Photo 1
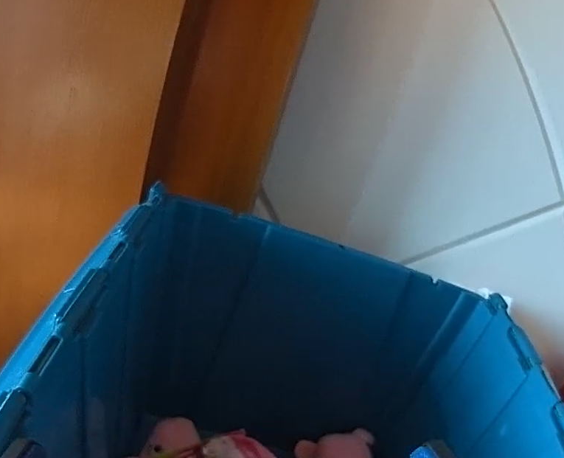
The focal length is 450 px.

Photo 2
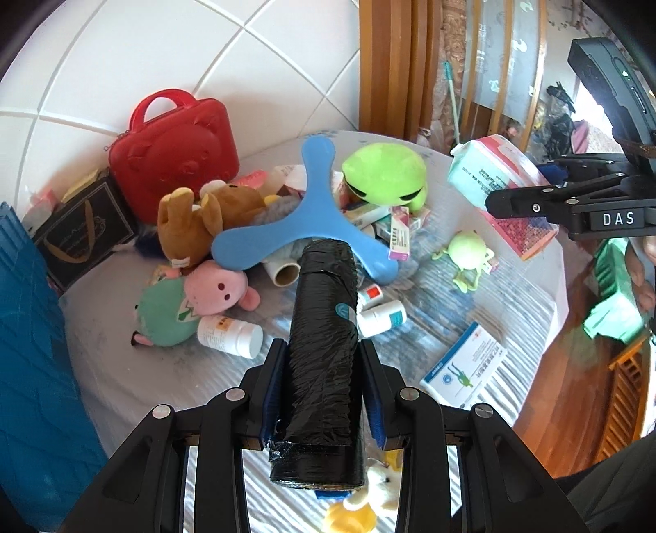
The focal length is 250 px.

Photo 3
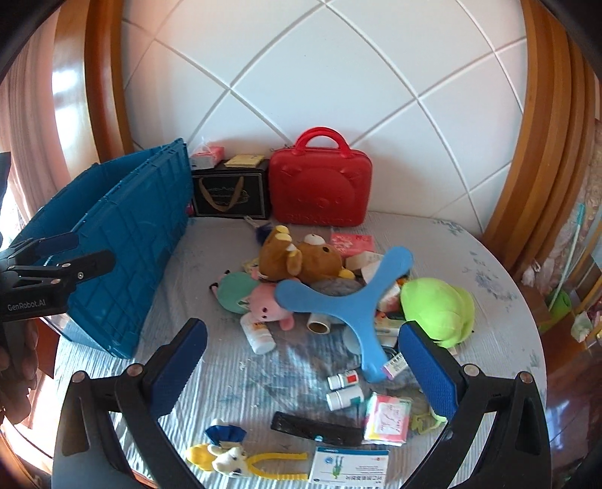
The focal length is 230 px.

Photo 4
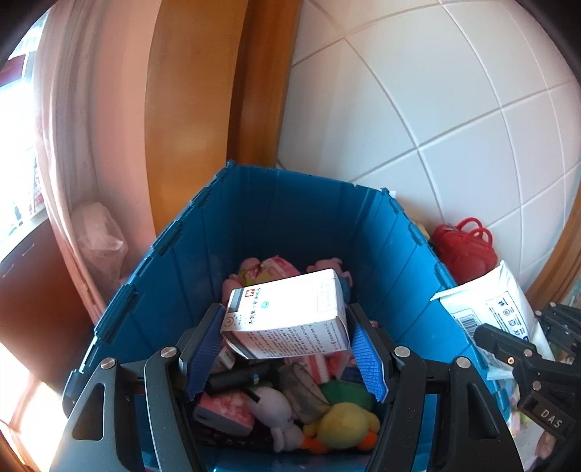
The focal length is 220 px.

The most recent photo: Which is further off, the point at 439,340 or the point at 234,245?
Between the point at 439,340 and the point at 234,245, the greater distance from the camera belongs to the point at 234,245.
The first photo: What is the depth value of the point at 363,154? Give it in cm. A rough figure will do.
The z-distance from the camera to the point at 363,154 is 61cm.
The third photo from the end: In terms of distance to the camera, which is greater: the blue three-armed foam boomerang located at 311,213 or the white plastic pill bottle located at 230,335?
As for the blue three-armed foam boomerang located at 311,213 and the white plastic pill bottle located at 230,335, the farther away is the blue three-armed foam boomerang.
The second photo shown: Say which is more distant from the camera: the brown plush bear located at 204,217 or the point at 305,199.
Comparing the point at 305,199 and the brown plush bear located at 204,217, the more distant object is the point at 305,199.
